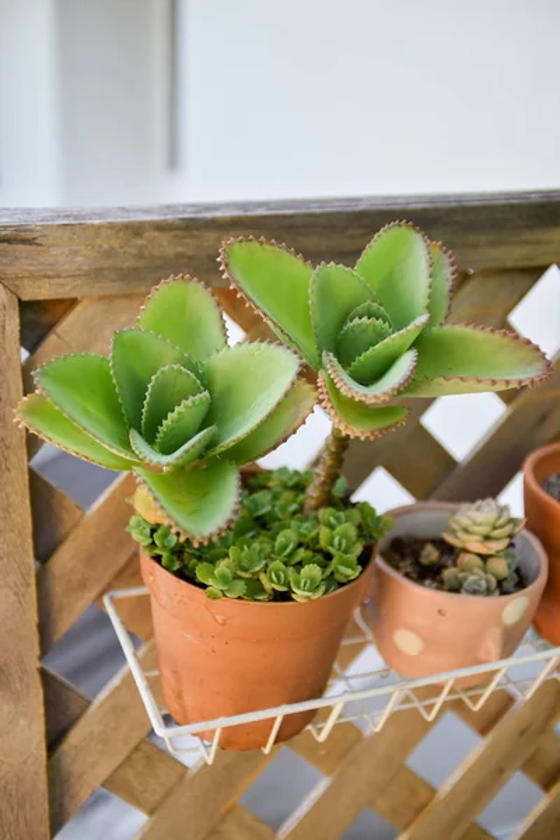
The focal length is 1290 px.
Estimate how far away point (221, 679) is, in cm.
70.2
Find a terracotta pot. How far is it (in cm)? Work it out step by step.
Pixel: (244, 651)
Opposite edges: (157, 651), (336, 651)
Size in the image = 336 - 157 = 179 px
Physical size ~ 9.7 cm
Depth = focal length * physical size / size in the image = 1290 * 9.7 / 179 = 69.9 cm
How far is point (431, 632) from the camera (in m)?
0.746
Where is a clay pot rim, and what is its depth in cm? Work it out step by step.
Pixel: (272, 602)
Opposite edges: (140, 552), (356, 585)
Size in the image = sqrt((356 - 140)**2 + (585 - 552)**2) = 219 px
Physical size ~ 12.0 cm
Depth = focal length * physical size / size in the image = 1290 * 12.0 / 219 = 70.7 cm
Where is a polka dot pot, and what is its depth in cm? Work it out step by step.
Pixel: (448, 615)
Opposite edges: (368, 608), (536, 605)
Size in the image = sqrt((536 - 368)**2 + (608 - 605)**2) = 168 px
Physical size ~ 9.8 cm
Depth = focal length * physical size / size in the image = 1290 * 9.8 / 168 = 75.3 cm
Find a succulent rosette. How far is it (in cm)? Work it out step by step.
Pixel: (377, 326)
Opposite edges: (223, 268), (531, 382)
Size in the image = sqrt((531 - 223)**2 + (382 - 268)**2) = 328 px
Physical size ~ 16.3 cm
Depth = focal length * physical size / size in the image = 1290 * 16.3 / 328 = 64.1 cm
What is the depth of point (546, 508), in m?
0.802
